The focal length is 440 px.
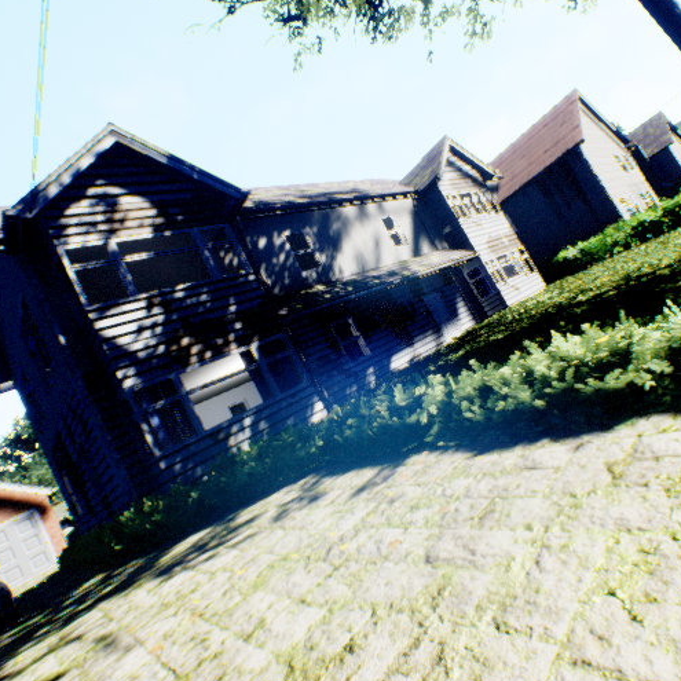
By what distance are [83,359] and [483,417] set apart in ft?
31.2

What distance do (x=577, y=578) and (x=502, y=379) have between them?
8.62ft

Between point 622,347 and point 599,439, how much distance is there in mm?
866

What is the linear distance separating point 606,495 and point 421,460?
8.00 feet

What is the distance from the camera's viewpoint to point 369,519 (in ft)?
12.9

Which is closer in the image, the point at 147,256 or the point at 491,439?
the point at 491,439

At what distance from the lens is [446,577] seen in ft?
8.33

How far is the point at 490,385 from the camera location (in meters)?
4.67

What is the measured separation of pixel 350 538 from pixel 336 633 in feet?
3.89

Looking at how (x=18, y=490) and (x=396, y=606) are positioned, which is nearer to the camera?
(x=396, y=606)

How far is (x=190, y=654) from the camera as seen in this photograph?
3184 mm

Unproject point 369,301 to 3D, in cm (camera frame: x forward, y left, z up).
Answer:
(1603, -111, 143)

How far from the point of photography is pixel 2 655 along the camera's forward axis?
6.00m

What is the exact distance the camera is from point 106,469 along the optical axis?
35.3 ft

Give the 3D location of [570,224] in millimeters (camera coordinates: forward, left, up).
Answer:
(27584, -15243, 7653)

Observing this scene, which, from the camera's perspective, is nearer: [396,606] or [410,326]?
[396,606]

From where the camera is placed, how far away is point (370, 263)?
16.9 meters

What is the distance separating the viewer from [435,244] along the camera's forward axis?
63.7ft

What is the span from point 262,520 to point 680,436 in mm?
4513

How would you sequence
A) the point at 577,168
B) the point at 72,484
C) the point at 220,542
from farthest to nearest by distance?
the point at 577,168 → the point at 72,484 → the point at 220,542

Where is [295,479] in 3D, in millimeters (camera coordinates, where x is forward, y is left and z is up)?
(6999, 671, -2140)

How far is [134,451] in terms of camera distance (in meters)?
10.4

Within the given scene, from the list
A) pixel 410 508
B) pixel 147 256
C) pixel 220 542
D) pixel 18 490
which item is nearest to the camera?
pixel 410 508
